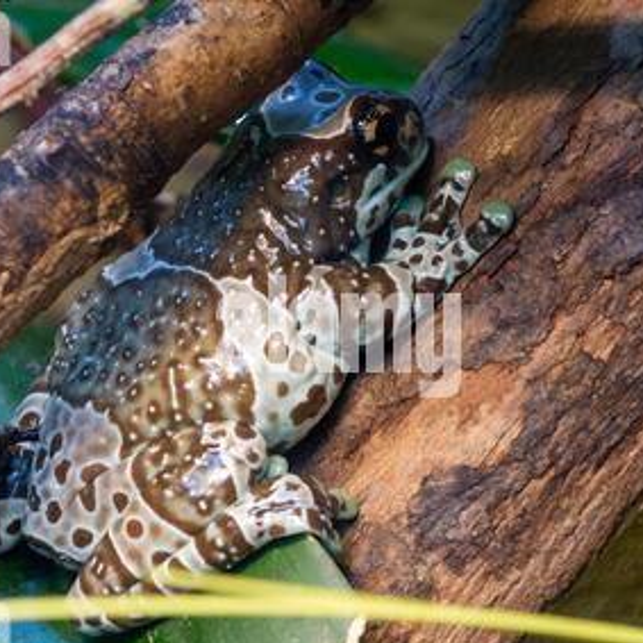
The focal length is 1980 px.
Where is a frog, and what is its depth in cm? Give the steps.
Location: (230, 348)
Opposite edges: (67, 566), (412, 103)
Apparent span = √((412 - 67)² + (566 - 103)²) = 577 px
True span ≈ 6.0 cm
Distance = focal length × true span / apparent span = 1980 × 6.0 / 577 = 20.6 cm
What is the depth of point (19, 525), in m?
0.204
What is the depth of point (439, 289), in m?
0.201
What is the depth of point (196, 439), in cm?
20.0
